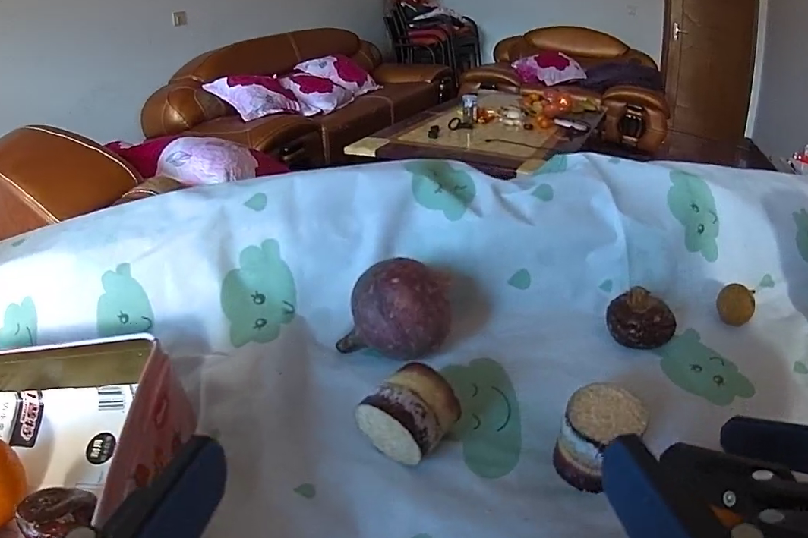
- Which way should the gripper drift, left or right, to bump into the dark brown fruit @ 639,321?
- right
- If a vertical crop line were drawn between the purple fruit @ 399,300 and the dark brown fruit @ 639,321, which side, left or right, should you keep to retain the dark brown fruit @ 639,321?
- right
